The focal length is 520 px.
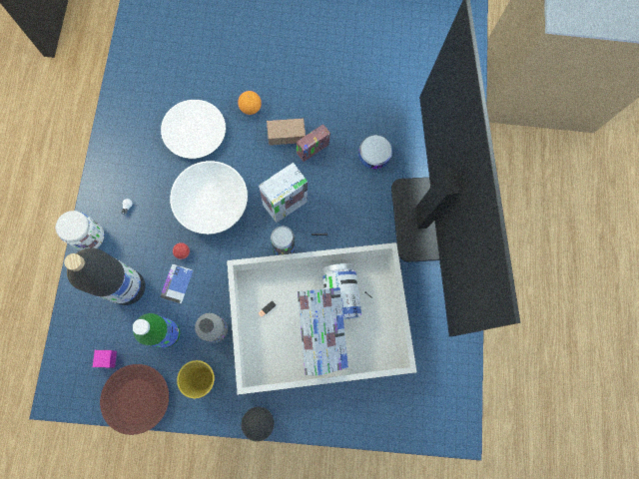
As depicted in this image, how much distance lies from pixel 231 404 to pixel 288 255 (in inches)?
14.47

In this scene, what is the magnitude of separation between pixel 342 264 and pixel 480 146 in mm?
430

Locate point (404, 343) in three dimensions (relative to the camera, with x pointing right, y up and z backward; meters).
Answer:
(0.197, -0.241, -1.196)

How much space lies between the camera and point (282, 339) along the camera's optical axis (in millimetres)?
1235

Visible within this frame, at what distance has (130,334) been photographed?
1.227 meters

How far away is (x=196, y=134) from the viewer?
135.2cm

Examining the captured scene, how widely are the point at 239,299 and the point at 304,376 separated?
23.9 cm

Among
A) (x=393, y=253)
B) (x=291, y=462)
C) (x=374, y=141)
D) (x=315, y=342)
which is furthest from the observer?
(x=291, y=462)

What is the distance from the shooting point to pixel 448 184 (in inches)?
41.40

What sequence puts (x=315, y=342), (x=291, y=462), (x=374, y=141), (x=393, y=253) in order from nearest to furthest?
(x=315, y=342), (x=393, y=253), (x=374, y=141), (x=291, y=462)

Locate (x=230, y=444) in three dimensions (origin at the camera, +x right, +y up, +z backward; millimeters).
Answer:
(-334, -766, -1937)

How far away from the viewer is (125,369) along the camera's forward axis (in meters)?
1.189

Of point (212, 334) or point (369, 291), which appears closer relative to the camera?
point (212, 334)

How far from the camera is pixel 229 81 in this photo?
1.397 meters

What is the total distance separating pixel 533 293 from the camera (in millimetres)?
2122

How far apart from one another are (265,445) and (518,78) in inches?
65.96

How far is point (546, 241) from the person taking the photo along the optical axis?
7.145ft

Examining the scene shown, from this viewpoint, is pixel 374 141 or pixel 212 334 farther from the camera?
pixel 374 141

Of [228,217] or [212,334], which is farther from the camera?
[228,217]

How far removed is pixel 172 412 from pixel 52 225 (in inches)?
50.07

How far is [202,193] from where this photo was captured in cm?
131.3

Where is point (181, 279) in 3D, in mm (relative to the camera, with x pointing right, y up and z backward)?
(-337, -98, -1262)

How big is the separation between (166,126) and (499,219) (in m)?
0.882
